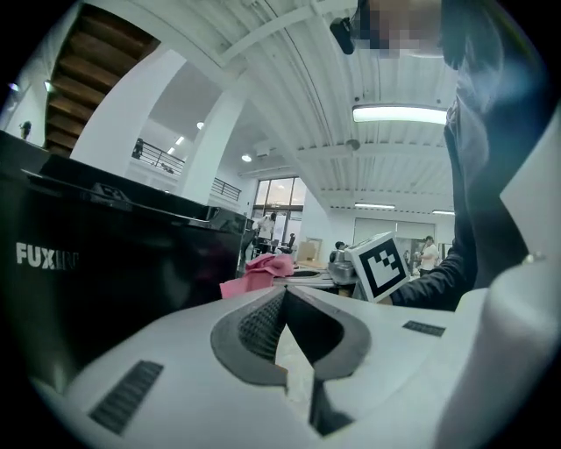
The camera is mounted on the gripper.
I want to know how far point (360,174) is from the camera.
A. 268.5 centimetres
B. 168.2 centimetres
A

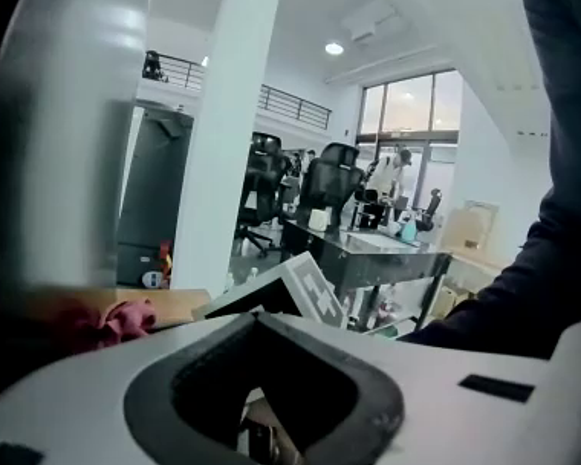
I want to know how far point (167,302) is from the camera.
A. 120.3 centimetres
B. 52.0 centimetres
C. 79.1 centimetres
B

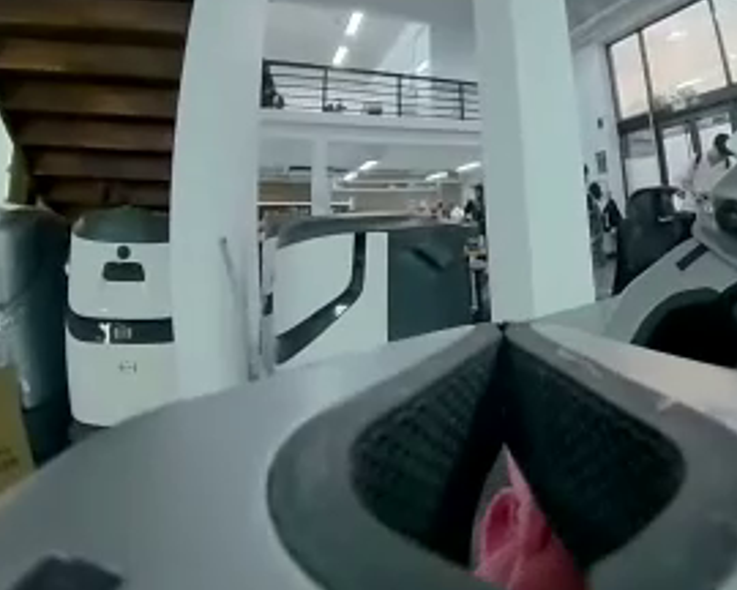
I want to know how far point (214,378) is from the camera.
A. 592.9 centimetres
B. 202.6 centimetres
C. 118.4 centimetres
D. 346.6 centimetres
C

